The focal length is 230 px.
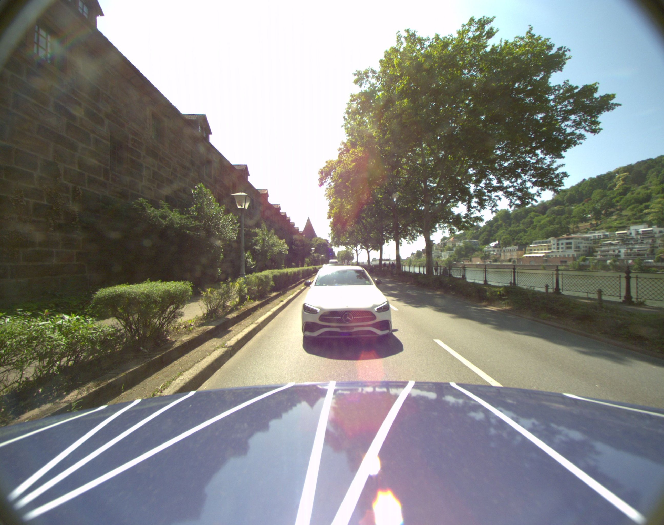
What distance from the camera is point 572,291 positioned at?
9.74 metres

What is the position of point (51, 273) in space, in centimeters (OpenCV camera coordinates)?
(-779, 22, 645)

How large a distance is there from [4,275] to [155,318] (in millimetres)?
5878

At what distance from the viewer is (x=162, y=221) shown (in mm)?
8961

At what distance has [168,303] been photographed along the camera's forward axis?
3.42 m

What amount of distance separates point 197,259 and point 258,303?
478cm

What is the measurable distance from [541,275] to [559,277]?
93cm

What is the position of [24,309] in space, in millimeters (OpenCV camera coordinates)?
(-7759, 1098, 5853)

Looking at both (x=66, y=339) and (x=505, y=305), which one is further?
(x=505, y=305)

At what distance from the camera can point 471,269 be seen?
17266mm

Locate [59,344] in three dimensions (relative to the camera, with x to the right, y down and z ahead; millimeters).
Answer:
(-2781, 807, 2367)

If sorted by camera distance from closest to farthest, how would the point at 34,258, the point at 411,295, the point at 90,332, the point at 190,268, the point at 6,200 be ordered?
the point at 90,332 → the point at 6,200 → the point at 34,258 → the point at 190,268 → the point at 411,295

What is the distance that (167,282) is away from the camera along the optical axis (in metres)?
8.78

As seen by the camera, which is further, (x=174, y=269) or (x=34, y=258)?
(x=174, y=269)

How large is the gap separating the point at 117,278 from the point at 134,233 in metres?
2.26

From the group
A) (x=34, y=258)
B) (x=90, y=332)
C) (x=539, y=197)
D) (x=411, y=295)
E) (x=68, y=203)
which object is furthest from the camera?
(x=539, y=197)

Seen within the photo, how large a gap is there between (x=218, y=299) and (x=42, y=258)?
527cm

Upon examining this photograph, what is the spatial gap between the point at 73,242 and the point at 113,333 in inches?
243

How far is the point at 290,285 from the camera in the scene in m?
13.5

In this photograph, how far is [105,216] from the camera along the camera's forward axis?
24.6 ft

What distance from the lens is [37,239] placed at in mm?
6134

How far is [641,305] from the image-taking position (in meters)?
7.74

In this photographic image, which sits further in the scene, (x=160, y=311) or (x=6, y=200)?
(x=6, y=200)
